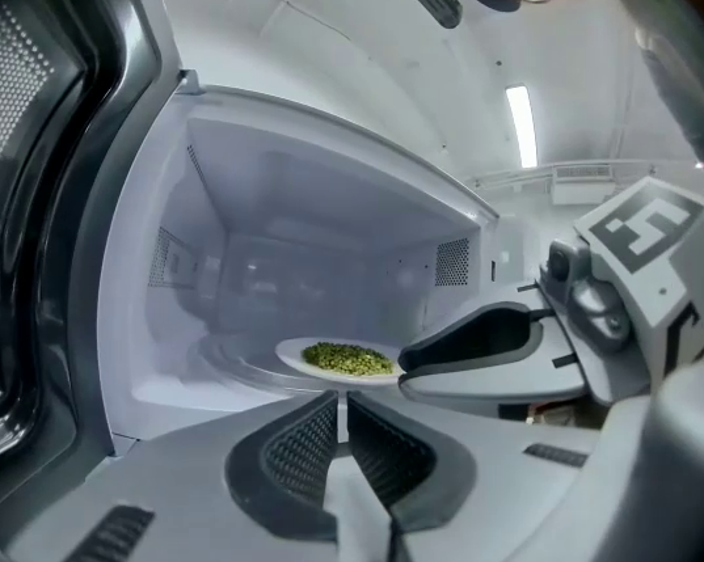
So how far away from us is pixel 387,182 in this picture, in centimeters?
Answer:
Roughly 15.6 cm from the viewpoint.
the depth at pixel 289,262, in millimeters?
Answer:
About 365 mm from the camera.
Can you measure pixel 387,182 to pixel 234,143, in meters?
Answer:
Close to 0.121 m.
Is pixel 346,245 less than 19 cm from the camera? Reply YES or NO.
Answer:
NO
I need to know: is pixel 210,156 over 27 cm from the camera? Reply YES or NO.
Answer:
NO
